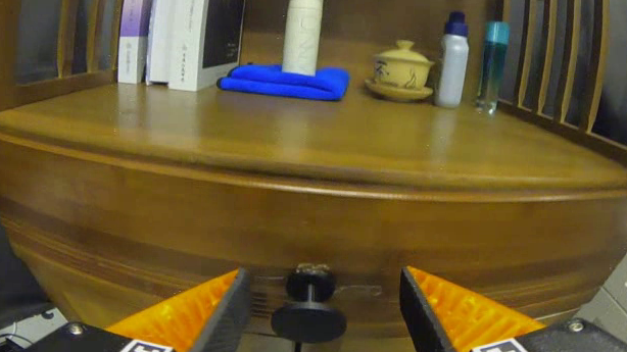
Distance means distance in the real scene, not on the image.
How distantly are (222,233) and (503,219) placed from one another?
15.2cm

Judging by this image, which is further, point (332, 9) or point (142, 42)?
point (332, 9)

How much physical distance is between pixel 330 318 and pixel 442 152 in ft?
0.448

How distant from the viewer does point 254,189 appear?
158 mm

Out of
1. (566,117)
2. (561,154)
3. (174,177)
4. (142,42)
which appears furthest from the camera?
(142,42)

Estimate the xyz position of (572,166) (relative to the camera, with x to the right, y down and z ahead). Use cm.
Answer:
(18.8, 0.0, 19.1)

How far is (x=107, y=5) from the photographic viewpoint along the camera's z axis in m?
0.282

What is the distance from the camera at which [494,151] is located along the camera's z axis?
216 mm

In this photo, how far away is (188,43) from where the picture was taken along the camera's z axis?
12.20 inches

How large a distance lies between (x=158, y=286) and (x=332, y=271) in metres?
0.112

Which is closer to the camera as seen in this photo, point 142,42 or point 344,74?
point 142,42

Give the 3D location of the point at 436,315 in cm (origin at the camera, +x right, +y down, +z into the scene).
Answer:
(4.3, 6.0, 10.6)

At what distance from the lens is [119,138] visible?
0.580ft

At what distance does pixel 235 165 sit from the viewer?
6.62 inches

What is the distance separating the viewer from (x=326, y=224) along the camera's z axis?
0.165 m

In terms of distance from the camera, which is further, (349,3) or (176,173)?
(349,3)

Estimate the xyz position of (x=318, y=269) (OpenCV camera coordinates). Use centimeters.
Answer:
(0.2, 5.7, 17.0)

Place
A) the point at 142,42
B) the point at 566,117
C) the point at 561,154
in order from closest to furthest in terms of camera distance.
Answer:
the point at 561,154
the point at 566,117
the point at 142,42

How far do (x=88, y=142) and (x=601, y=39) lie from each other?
0.426m

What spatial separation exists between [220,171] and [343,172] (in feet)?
0.205

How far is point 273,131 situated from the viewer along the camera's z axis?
221mm

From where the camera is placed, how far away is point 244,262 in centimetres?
17.6

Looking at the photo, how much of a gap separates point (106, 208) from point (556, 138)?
1.257 feet
